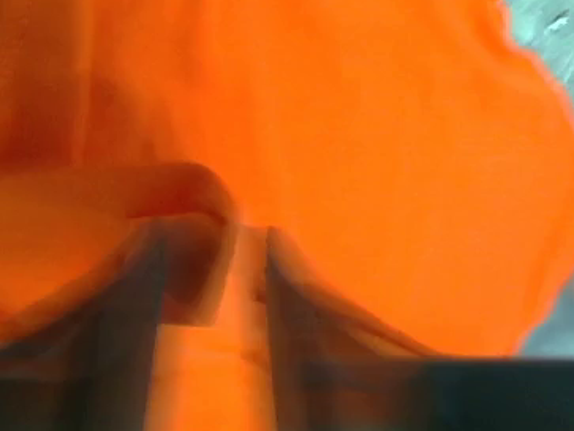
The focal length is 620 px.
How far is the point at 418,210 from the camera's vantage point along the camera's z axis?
39.5 cm

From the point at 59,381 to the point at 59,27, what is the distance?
16.0cm

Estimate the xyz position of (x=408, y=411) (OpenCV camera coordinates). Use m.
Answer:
(0.006, 0.010, 0.034)

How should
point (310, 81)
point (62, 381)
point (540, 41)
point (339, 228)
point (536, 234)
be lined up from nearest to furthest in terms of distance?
point (62, 381), point (310, 81), point (339, 228), point (540, 41), point (536, 234)

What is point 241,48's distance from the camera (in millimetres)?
248

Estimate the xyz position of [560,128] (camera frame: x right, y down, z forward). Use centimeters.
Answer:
(19.4, -6.3, 45.2)

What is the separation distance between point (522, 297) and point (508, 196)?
0.150 m

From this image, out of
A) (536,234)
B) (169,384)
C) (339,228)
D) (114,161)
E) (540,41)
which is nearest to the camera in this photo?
(114,161)

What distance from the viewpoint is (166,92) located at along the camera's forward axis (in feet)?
0.783

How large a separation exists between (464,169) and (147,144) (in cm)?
23.3

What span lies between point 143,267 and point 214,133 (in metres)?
0.159

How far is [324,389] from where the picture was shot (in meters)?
0.043

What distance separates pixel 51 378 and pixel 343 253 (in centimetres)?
31.2

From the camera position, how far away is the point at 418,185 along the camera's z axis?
382 millimetres

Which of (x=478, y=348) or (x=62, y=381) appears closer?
(x=62, y=381)

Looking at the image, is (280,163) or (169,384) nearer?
(280,163)

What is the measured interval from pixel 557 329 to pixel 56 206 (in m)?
0.603

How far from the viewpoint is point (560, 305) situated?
0.646 metres

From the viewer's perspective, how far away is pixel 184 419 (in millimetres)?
351

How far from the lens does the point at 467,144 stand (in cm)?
39.2

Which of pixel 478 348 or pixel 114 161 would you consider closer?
pixel 114 161

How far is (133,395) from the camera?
0.330 ft

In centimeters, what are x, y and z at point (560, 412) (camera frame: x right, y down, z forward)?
(1.4, 1.0, 3.4)
